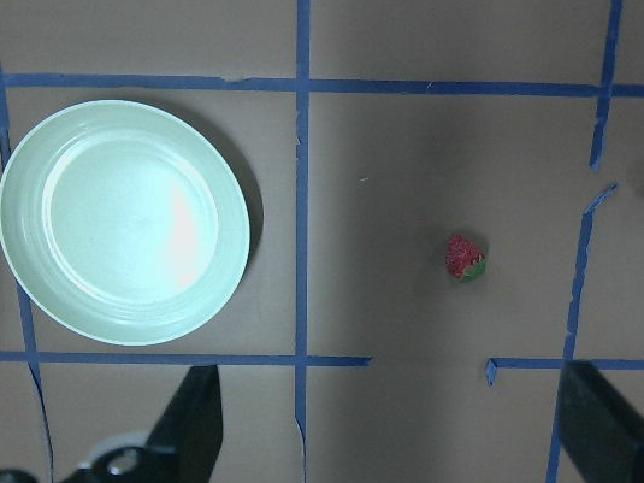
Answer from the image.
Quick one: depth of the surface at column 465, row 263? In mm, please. 439 millimeters.
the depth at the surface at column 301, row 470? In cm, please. I'd estimate 52.6 centimeters.
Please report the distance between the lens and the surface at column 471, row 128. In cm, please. Roughly 43.9 centimeters.
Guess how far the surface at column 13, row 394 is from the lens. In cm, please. Estimated at 51.3 centimeters.
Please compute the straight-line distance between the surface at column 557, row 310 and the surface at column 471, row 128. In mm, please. Looks like 176 millimeters.
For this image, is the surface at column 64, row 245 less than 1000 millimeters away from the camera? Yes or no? yes
